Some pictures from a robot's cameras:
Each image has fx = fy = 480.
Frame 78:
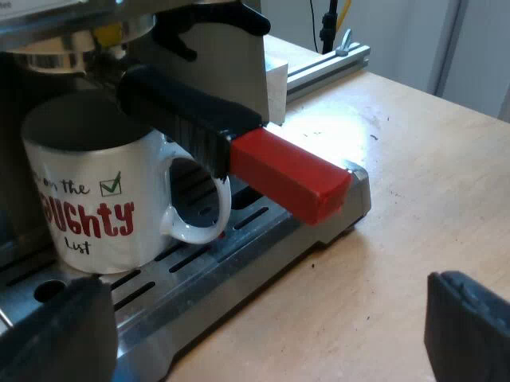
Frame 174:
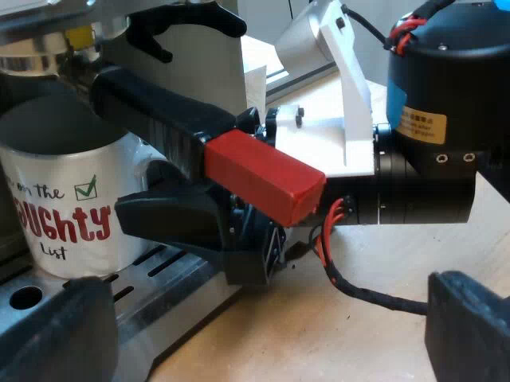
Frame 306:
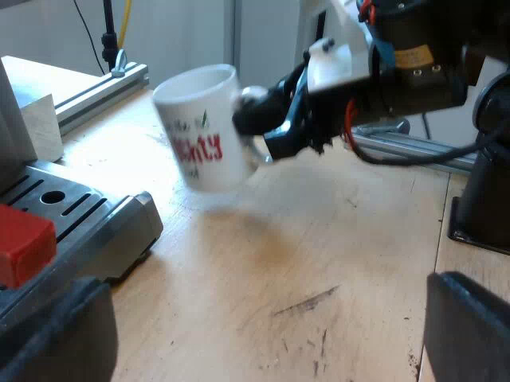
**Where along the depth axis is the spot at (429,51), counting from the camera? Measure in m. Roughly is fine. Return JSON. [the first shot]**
{"result_m": 1.32}

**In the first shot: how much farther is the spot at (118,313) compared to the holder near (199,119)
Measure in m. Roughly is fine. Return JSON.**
{"result_m": 0.10}

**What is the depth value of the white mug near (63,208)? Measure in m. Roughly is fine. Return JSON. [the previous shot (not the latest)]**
{"result_m": 0.27}

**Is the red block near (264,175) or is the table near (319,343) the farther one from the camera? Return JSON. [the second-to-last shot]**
{"result": "table"}

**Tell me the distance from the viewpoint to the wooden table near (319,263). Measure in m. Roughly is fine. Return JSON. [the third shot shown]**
{"result_m": 0.44}

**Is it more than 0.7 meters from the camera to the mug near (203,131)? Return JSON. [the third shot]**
{"result": false}

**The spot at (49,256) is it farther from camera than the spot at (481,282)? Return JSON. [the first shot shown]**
{"result": false}

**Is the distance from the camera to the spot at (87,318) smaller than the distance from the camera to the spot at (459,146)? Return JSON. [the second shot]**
{"result": true}

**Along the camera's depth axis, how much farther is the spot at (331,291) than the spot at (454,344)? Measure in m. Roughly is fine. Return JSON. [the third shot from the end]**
{"result_m": 0.28}

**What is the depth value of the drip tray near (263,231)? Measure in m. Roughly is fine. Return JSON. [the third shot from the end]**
{"result_m": 0.36}

